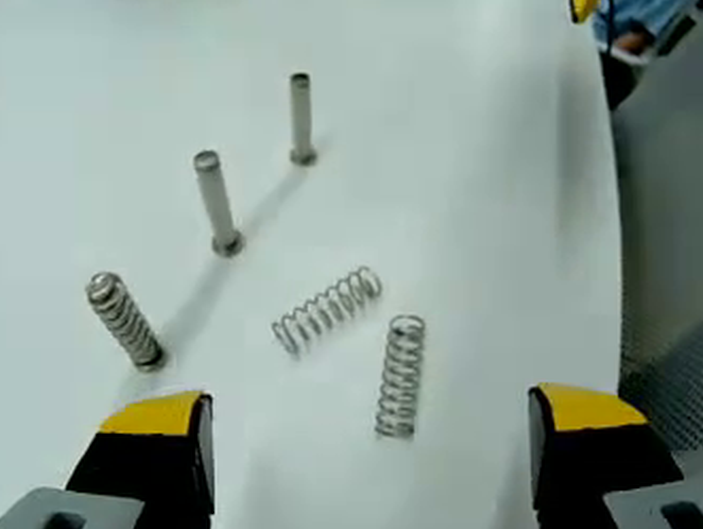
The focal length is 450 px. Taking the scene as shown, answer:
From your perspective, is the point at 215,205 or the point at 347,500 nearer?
the point at 347,500

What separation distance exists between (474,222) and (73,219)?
0.245m

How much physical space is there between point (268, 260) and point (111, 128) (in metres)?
0.186

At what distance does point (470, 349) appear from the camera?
20.2 centimetres

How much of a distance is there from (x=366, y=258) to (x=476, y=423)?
10.1cm

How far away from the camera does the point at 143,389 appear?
0.183 m

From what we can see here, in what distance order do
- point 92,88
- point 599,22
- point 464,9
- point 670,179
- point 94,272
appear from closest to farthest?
point 94,272, point 670,179, point 92,88, point 464,9, point 599,22

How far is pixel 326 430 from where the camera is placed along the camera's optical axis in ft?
0.585

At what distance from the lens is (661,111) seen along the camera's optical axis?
0.916 feet

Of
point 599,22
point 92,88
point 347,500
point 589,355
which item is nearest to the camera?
point 347,500

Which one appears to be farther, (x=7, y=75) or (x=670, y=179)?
(x=7, y=75)

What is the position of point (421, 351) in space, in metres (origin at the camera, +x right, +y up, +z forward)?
(0.031, -0.040, 0.200)

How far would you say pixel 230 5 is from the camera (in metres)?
0.461

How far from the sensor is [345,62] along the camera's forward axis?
365mm

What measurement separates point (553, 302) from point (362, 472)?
0.418 ft

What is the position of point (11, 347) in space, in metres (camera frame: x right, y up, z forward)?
(-0.178, -0.053, 0.186)

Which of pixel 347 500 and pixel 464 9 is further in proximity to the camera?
pixel 464 9

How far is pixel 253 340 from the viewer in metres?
0.203

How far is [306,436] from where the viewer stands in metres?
0.176

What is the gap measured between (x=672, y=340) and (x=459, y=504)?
0.526 ft

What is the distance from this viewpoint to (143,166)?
274mm

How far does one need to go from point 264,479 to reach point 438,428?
7.4cm

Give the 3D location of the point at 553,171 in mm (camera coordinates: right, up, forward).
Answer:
(139, 60, 282)
